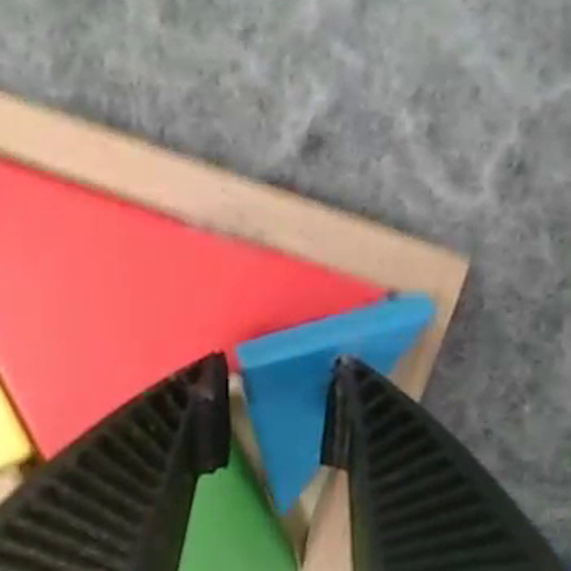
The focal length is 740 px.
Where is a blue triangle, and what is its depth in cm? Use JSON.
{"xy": [308, 350], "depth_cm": 12.4}
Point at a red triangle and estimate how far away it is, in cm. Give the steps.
Location: (90, 293)
Endpoints: (41, 451), (126, 204)
Span in the image = sqrt((126 - 41)^2 + (451 - 204)^2) = 261 px
Physical span: about 4.7 cm
Depth = focal length * physical span / span in the image = 740 * 4.7 / 261 = 13.3 cm
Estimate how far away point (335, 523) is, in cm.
13.9
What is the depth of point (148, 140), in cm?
14.3
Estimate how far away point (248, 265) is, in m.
0.133
